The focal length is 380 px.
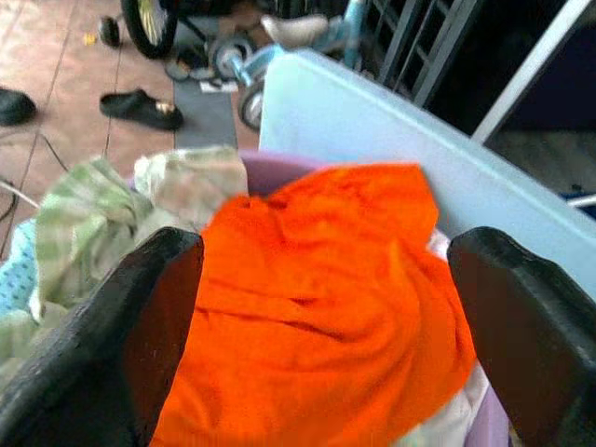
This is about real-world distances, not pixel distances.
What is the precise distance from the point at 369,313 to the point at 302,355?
0.156ft

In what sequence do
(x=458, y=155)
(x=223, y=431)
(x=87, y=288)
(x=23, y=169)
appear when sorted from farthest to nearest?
(x=23, y=169) → (x=458, y=155) → (x=87, y=288) → (x=223, y=431)

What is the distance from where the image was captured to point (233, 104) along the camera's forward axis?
1184 mm

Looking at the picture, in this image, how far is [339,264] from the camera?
0.26 meters

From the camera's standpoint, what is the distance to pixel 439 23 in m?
1.01

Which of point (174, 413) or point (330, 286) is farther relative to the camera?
point (330, 286)

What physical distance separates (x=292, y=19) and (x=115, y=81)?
0.59 metres

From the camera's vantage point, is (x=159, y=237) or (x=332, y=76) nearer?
(x=159, y=237)

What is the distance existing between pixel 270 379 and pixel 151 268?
0.512ft

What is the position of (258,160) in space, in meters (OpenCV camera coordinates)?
(-0.036, -0.053, 0.333)

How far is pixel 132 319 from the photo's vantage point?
6.1 centimetres

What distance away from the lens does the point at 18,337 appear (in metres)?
0.21

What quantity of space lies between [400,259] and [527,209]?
0.11 metres

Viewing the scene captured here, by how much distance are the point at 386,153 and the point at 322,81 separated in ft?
0.29

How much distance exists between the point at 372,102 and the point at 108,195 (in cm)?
22.4

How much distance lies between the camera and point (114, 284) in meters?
0.07

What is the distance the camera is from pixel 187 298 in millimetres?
92

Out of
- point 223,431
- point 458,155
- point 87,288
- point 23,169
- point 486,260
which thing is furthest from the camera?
point 23,169

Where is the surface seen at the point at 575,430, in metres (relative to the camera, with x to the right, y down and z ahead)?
(0.045, 0.034, 0.061)

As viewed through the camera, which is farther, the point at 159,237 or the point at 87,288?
the point at 87,288

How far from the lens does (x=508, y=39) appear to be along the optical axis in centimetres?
93.4

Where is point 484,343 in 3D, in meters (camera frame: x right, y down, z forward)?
(0.044, 0.029, 0.089)

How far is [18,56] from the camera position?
1.17 m
